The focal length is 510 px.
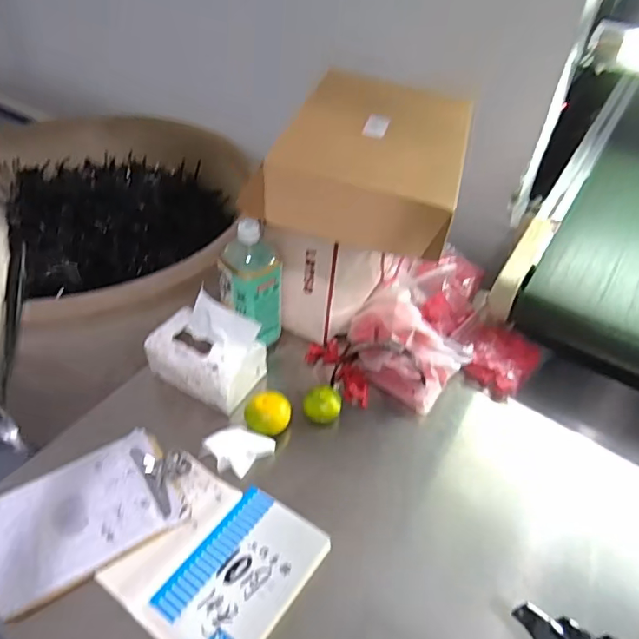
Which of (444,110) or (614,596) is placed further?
(444,110)

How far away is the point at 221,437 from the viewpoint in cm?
67.9

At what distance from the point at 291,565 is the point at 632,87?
3.614 ft

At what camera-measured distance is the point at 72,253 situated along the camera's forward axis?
43.44 inches

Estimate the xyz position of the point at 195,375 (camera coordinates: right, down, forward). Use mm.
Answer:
(-175, 79, 717)

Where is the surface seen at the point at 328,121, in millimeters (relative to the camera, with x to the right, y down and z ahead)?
(14, -300, 768)

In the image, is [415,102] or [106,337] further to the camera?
[106,337]

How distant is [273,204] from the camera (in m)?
0.673

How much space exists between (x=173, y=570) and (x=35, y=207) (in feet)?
3.208

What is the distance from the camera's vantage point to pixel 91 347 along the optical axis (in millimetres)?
1059

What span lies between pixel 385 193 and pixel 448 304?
0.285 m

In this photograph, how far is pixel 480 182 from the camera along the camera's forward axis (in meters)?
1.094

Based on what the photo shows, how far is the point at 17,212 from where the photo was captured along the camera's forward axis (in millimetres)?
1188

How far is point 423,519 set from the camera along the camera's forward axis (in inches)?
25.42

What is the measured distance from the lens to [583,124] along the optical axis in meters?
1.034

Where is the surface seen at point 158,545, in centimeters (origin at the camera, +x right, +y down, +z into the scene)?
(-19.1, 26.8, 60.3)

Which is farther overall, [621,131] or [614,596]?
[621,131]

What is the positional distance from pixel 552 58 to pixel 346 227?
53.9 cm

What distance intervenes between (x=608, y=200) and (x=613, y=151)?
0.141 metres

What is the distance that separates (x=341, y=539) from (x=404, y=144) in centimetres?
55.4

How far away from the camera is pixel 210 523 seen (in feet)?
2.039

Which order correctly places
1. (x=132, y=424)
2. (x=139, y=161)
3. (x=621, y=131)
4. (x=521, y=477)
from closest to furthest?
1. (x=521, y=477)
2. (x=132, y=424)
3. (x=621, y=131)
4. (x=139, y=161)

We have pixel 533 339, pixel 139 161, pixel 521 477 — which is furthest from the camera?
pixel 139 161
